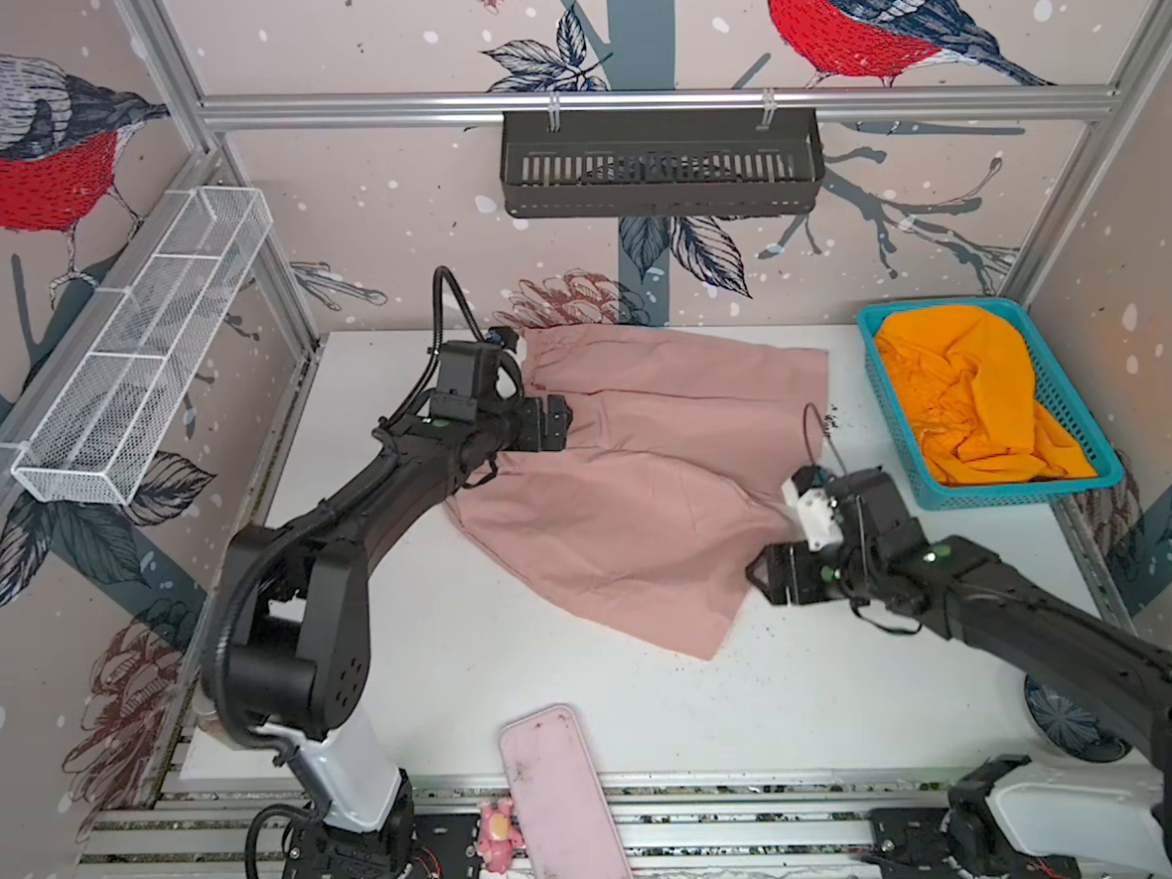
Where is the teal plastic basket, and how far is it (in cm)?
(981, 406), 101.6 cm
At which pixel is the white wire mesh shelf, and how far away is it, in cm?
(90, 443), 70.6 cm
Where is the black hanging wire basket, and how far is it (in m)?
(556, 163), 0.952 m
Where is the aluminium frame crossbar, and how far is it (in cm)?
(1086, 107), 93.2 cm
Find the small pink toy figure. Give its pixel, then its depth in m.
(499, 839), 0.731 m
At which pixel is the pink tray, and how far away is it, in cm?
(574, 851), 72.3 cm
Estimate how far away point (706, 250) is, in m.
1.163
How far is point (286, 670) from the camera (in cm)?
47.6
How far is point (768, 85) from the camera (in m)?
0.931
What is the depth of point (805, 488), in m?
0.795
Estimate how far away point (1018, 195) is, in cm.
106.1
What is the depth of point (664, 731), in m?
0.823
